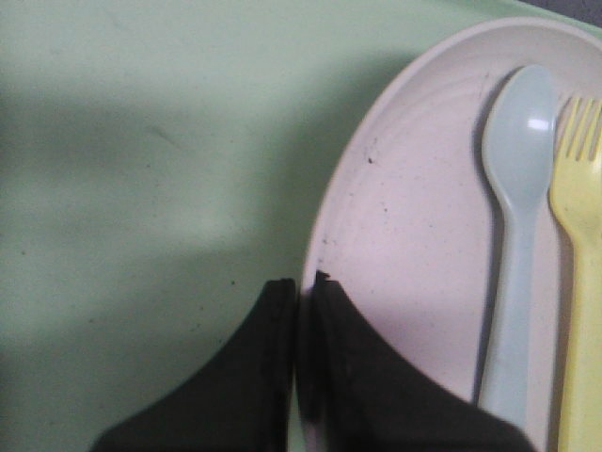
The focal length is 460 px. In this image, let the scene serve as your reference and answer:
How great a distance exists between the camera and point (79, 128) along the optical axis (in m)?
0.144

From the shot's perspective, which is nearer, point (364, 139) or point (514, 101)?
point (364, 139)

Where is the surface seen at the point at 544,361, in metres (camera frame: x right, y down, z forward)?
(0.103, 0.066, 0.197)

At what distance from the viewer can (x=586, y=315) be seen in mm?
202

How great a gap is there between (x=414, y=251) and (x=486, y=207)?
4.5 centimetres

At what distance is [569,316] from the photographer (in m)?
0.207

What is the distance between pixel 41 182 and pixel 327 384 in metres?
0.104

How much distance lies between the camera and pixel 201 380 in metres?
0.073

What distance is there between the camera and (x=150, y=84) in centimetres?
15.8

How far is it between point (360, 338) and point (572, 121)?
0.166 metres

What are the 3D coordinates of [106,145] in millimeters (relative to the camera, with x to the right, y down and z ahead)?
(-62, -19, 147)

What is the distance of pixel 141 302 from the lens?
0.465 ft

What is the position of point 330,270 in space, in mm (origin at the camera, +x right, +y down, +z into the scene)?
(9, 21, 146)

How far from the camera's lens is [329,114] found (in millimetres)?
191

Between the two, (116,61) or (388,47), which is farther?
(388,47)

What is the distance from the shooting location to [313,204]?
179 millimetres

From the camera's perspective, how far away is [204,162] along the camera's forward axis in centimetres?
16.1

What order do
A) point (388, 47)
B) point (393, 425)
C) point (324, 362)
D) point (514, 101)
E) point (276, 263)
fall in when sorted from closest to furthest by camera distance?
point (393, 425), point (324, 362), point (276, 263), point (514, 101), point (388, 47)

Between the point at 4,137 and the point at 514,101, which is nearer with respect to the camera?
the point at 4,137

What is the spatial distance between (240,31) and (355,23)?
58 mm

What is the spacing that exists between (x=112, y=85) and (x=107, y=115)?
0.011 m

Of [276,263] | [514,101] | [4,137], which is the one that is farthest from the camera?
[514,101]
